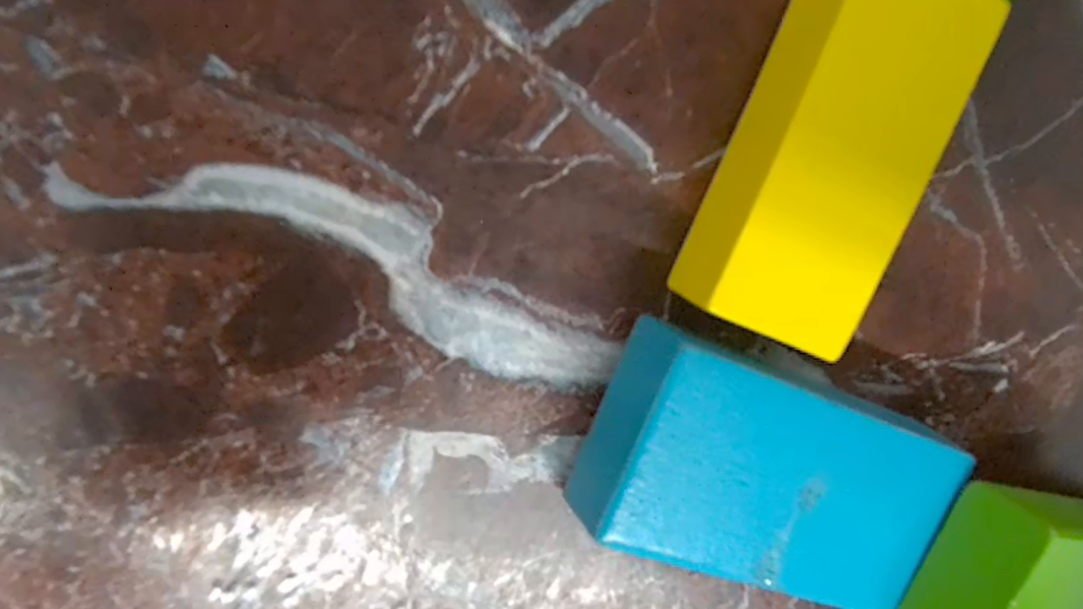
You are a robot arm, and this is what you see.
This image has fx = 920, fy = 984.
[request] would the pale blue block @ (745, 473) be more than 6.4cm across
[reply] Nope.
[request] How far are the yellow block @ (890, 25) and the pale blue block @ (745, 473) from each other? (Unit: cm) Tell me briefly.
[reply] Just about 5.9cm.
